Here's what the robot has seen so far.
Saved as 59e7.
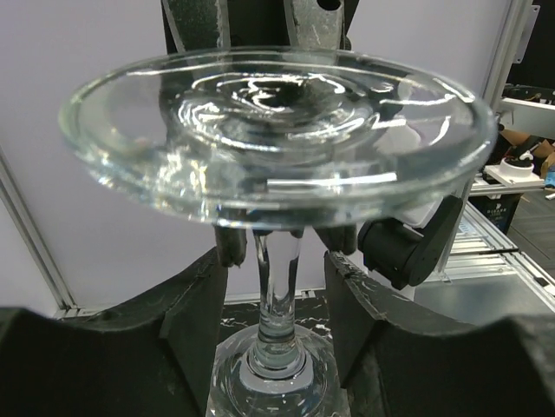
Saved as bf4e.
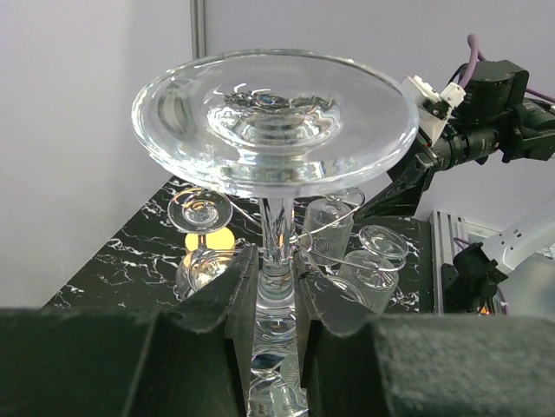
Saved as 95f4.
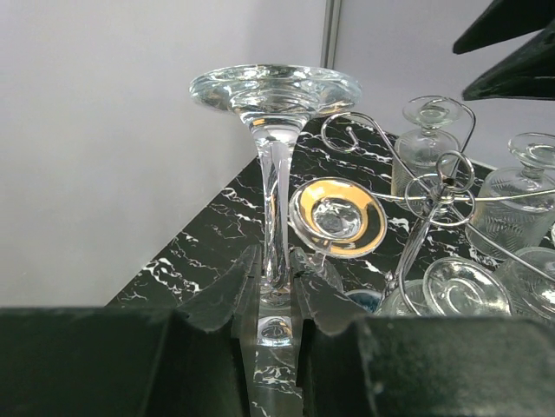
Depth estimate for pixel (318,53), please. 85.7 cm
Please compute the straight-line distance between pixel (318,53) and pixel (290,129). 82.3 cm
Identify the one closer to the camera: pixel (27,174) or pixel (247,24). Pixel (27,174)
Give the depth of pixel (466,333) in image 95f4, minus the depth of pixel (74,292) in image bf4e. -63.3 cm
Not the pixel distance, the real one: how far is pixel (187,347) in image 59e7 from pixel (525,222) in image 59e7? 257.1 cm
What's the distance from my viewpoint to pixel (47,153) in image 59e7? 70.2 cm
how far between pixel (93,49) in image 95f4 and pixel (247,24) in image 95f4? 29.1 cm
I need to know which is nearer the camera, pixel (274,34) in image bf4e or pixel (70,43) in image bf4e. Pixel (70,43) in image bf4e
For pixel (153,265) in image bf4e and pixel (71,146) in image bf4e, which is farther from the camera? Pixel (153,265) in image bf4e
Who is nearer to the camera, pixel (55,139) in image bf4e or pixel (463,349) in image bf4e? Pixel (463,349) in image bf4e
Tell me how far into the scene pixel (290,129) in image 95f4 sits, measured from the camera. 12.9 cm
